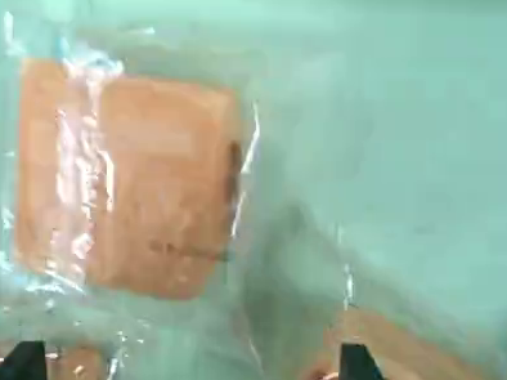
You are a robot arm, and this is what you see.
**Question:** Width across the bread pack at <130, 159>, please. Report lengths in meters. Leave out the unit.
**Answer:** 0.087

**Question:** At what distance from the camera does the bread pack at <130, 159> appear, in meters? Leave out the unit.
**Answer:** 0.186

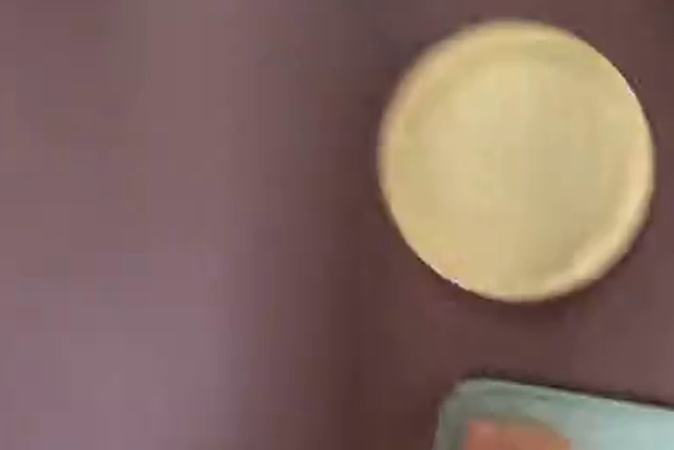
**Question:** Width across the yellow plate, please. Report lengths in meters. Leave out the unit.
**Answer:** 0.188

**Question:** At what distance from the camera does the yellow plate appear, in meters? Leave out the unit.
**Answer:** 0.455

